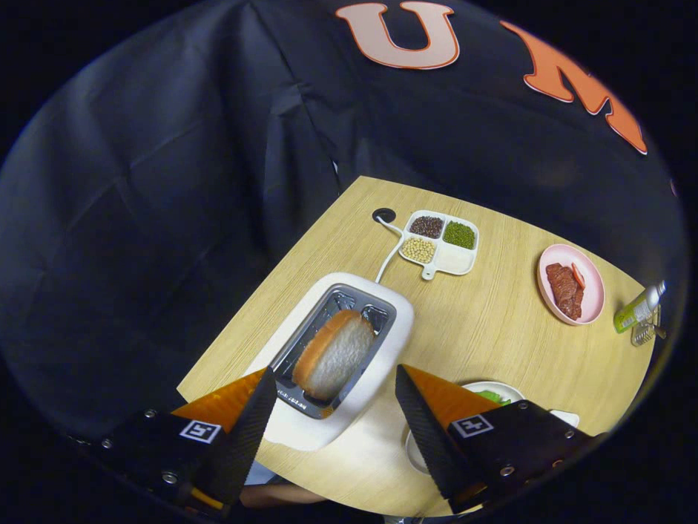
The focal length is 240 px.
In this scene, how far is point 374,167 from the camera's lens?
0.857m

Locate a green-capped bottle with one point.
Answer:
(637, 309)

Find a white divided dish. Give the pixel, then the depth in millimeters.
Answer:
[455, 260], 437 millimeters

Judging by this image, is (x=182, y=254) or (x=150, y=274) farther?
(x=182, y=254)

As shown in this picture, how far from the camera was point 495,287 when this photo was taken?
0.401 meters

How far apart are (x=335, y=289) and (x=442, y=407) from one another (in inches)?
7.65

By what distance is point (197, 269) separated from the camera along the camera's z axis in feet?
2.106

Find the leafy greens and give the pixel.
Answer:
[492,397]

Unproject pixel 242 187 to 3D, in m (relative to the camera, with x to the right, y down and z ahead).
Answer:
(-0.338, -0.279, 0.696)

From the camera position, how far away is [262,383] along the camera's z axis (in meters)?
0.114

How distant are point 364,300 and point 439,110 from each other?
0.594 meters

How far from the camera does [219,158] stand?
0.582 metres

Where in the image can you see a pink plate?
(587, 288)

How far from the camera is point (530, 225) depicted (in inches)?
18.53

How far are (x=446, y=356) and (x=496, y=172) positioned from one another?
21.27 inches

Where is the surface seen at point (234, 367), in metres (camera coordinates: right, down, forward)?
(-0.212, 0.224, 0.379)

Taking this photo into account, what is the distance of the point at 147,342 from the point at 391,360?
2.459 ft

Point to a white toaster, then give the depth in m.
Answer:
[394, 321], 0.230 m

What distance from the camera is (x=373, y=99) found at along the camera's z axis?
0.577 meters

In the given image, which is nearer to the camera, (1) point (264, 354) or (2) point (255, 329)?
(1) point (264, 354)

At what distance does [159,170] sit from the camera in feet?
1.436

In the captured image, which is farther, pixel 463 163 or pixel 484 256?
pixel 463 163
